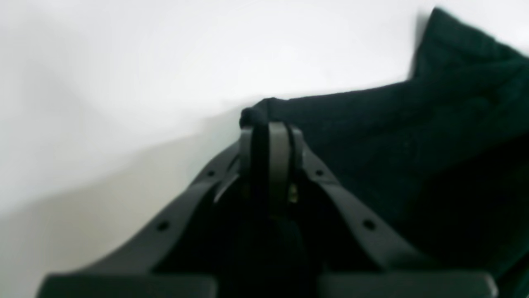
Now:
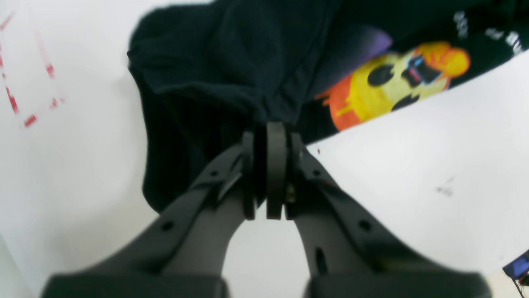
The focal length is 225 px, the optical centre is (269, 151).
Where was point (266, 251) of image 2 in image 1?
out of view
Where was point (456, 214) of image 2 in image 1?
out of view
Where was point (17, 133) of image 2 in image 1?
out of view
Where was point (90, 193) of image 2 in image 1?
out of view
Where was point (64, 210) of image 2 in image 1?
out of view
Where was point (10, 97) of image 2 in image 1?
out of view
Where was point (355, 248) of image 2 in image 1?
on the gripper
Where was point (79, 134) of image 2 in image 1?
out of view
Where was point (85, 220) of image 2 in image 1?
out of view
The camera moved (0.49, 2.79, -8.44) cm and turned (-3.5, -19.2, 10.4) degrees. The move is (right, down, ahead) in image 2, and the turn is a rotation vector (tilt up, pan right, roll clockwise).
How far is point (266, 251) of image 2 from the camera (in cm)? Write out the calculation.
Match in image 1: out of view, so can't triangulate
Depth by eye ~ 23.3 cm
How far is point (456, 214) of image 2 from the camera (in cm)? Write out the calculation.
Match in image 1: out of view, so can't triangulate
Depth by eye ~ 19.7 cm
